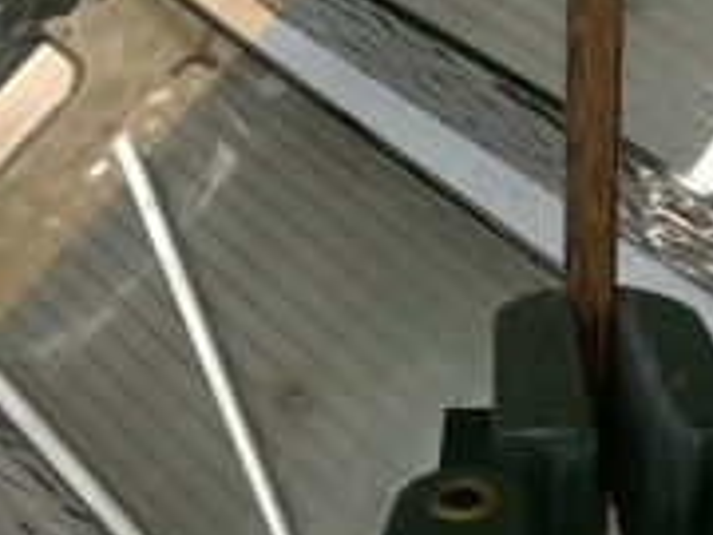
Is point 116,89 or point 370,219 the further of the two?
point 116,89

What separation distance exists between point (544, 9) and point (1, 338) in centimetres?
23.3

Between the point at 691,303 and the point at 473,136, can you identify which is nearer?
the point at 691,303

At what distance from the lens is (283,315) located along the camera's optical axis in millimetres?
307

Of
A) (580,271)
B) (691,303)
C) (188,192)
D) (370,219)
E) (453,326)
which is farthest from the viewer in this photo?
(188,192)

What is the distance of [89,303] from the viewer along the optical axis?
1.095 ft

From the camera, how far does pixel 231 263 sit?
0.319m

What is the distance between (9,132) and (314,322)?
0.407 ft

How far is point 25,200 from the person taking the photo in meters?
0.343

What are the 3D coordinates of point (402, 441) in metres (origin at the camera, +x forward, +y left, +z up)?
(0.279, -0.015, -0.057)

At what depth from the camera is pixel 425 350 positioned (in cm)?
28.5

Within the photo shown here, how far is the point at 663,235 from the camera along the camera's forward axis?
242mm

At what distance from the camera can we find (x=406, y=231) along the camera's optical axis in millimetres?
299

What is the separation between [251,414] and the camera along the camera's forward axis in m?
0.299

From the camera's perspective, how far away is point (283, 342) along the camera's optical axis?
0.303 metres

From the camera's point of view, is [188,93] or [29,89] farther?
[188,93]

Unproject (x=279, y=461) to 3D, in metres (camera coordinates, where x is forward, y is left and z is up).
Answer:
(0.290, 0.024, -0.064)

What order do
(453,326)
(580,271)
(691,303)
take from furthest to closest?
(453,326)
(691,303)
(580,271)

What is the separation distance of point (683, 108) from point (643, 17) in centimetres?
3.9

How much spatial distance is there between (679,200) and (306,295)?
14.0 centimetres

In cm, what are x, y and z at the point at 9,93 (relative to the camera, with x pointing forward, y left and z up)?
(31.3, 11.3, 5.8)

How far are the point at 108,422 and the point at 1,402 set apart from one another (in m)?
0.040

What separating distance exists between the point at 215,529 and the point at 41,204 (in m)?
0.141
